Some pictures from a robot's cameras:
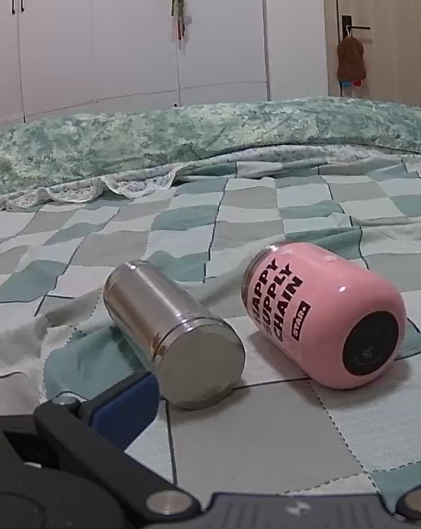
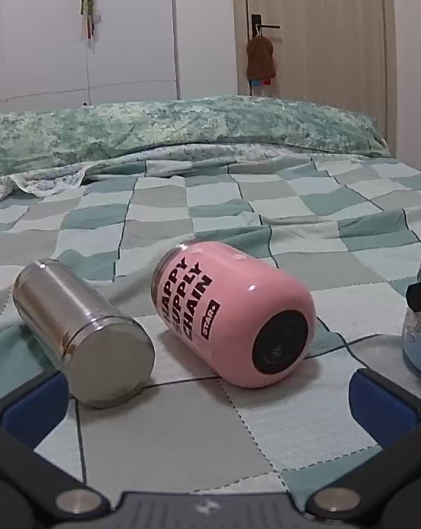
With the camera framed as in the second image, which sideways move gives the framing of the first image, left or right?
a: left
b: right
a
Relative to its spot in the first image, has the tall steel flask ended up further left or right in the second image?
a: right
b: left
b
